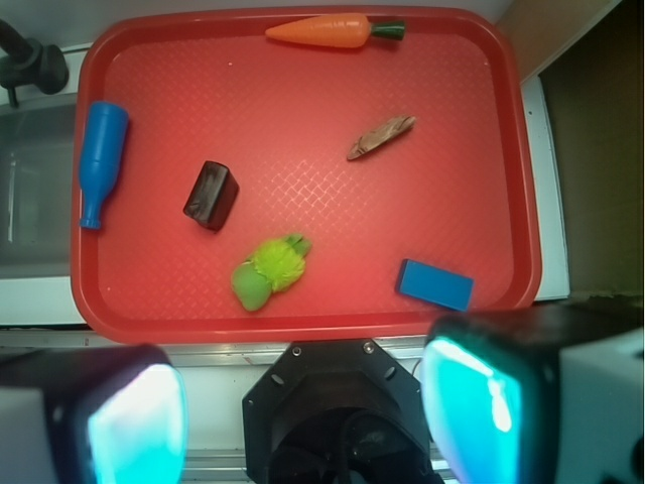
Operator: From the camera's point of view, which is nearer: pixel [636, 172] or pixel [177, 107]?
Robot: pixel [636, 172]
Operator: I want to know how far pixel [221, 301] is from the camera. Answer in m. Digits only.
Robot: 0.294
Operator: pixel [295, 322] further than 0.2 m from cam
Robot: Yes.
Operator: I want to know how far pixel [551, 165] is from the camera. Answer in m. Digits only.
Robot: 0.315
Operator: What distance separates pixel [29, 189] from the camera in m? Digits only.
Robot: 0.300
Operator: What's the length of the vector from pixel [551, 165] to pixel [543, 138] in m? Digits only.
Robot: 0.029
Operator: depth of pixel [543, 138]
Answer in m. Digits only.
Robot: 0.317
